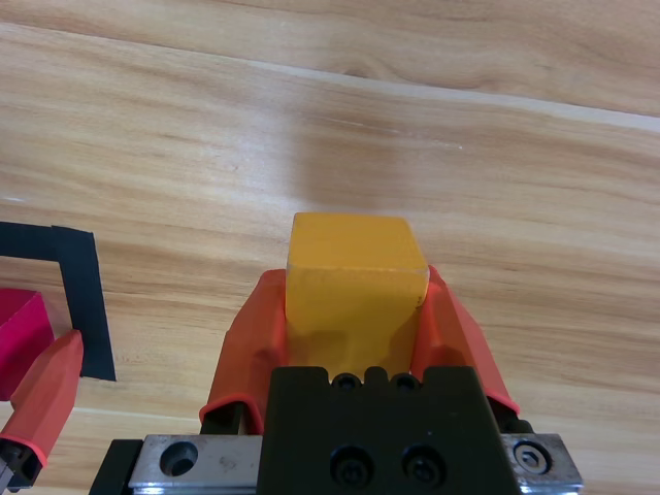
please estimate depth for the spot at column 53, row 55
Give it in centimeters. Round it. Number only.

16

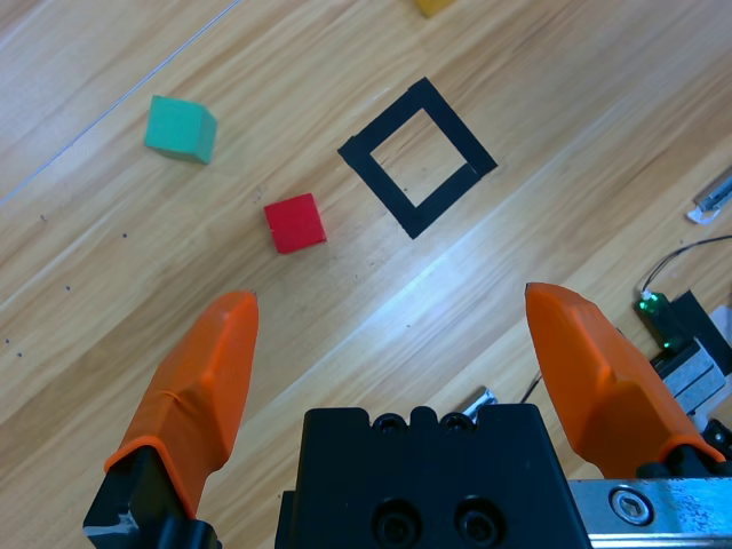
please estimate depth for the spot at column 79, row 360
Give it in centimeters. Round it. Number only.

39

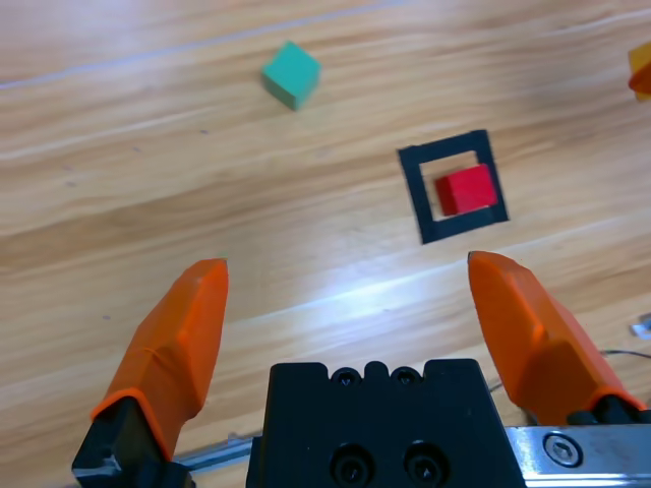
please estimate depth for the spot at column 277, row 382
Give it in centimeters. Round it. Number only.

8

